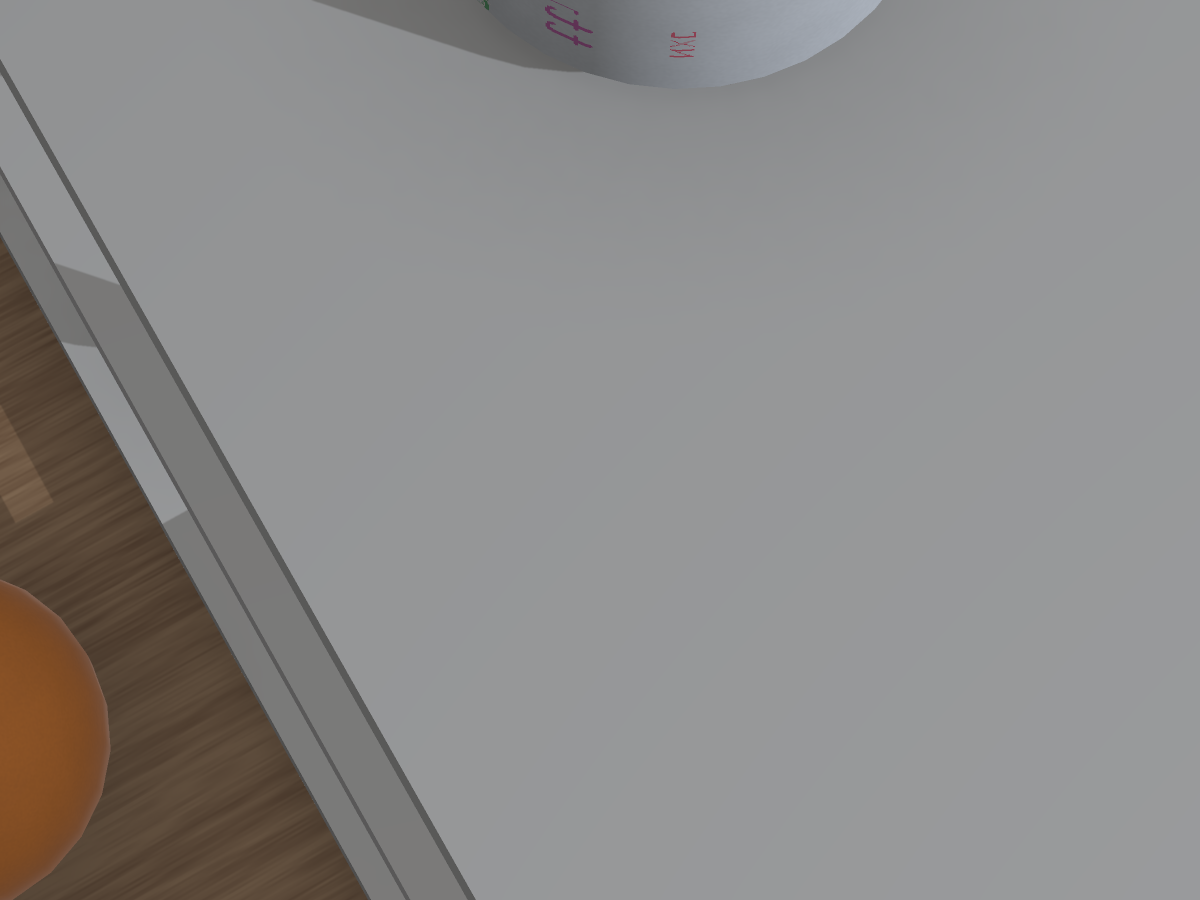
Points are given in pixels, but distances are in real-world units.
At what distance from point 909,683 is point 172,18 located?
0.152 meters

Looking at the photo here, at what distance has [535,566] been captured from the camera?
18.09 inches

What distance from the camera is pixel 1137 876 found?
446mm

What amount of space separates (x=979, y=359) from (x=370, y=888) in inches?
12.43

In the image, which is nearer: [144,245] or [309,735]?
[144,245]

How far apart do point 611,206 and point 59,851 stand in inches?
11.83

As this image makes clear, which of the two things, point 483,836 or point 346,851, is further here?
point 346,851

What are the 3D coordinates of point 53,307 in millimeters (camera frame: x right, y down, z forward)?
(-136, -35, 788)

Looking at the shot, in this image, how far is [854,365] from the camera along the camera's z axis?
47.0 centimetres

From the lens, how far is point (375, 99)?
483 millimetres

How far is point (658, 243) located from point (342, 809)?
30.5 cm

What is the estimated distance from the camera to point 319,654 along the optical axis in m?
0.608

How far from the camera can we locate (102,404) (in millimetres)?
780

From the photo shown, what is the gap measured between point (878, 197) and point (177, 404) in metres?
0.194

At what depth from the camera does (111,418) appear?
0.779 metres

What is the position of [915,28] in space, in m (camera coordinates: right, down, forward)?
(0.049, -0.065, 0.488)

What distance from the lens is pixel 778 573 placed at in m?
0.460

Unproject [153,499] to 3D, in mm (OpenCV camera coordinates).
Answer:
(-109, 12, 773)

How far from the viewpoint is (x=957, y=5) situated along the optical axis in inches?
19.27
